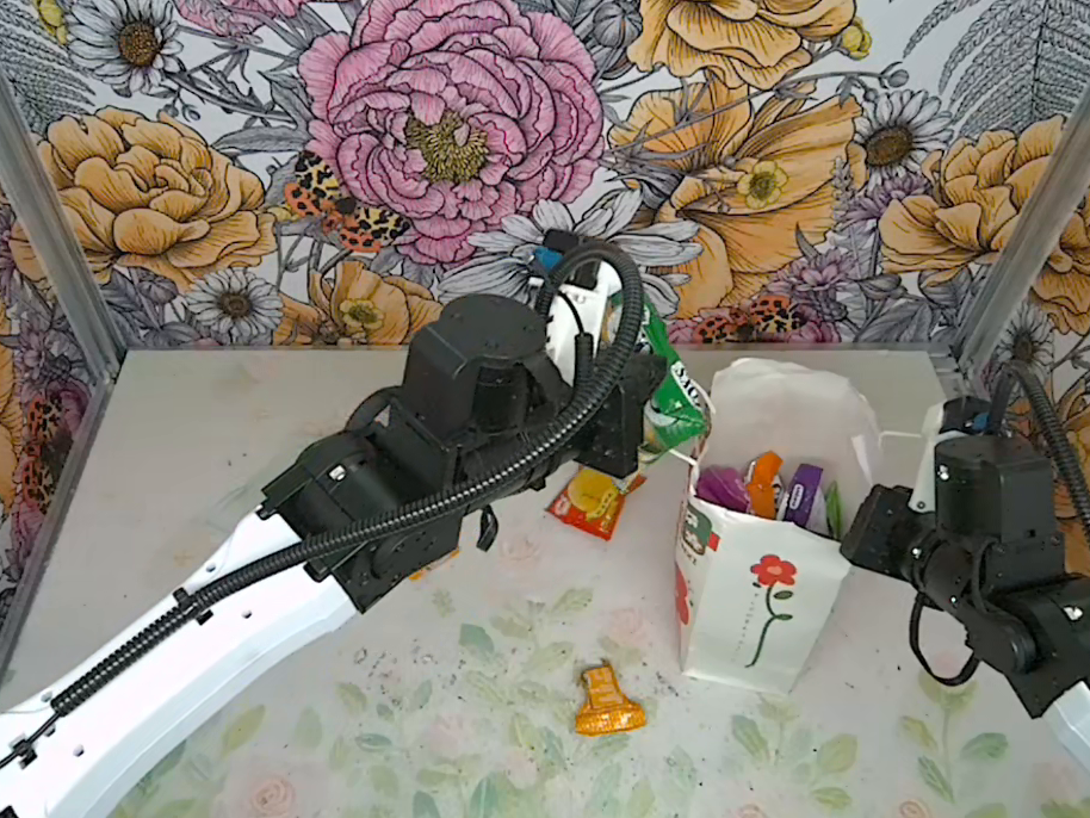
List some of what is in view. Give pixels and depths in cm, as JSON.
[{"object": "small orange snack packet", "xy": [606, 711], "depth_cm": 89.9}]
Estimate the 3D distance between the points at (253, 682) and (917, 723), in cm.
72.5
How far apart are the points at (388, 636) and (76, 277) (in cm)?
60.6
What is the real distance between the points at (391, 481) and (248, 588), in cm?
9.4
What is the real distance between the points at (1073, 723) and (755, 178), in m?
0.736
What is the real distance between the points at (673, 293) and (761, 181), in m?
0.189
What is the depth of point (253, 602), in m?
0.437
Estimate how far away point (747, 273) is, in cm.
118.3
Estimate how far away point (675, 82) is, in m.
0.981
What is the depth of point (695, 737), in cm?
90.1
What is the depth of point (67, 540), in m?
1.032
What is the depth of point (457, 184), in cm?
106.8
